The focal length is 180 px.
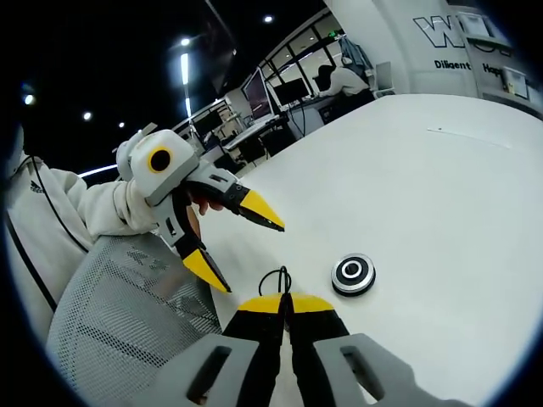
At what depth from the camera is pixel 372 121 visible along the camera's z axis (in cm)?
50.0

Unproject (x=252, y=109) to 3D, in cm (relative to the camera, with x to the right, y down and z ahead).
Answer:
(-15.3, -55.7, 89.8)

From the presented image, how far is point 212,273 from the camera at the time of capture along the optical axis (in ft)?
0.452

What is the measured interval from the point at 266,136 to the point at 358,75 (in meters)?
1.641

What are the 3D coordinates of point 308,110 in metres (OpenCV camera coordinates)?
(0.346, -1.173, 1.910)

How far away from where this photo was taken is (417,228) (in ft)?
0.525

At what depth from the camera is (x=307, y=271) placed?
0.641 ft

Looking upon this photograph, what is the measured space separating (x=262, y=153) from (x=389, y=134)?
3.284 metres

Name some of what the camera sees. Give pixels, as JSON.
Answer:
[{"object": "ring", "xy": [276, 278]}]

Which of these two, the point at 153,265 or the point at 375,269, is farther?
the point at 153,265

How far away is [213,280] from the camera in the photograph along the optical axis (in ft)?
0.445

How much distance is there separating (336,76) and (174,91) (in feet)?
11.977

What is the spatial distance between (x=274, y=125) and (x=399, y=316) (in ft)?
2.661

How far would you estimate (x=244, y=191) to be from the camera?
6.83 inches

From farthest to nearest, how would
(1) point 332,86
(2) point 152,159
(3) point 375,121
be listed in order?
1. (1) point 332,86
2. (3) point 375,121
3. (2) point 152,159

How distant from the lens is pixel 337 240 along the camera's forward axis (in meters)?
0.212

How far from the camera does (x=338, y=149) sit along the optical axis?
430mm

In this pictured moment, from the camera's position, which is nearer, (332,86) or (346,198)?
(346,198)
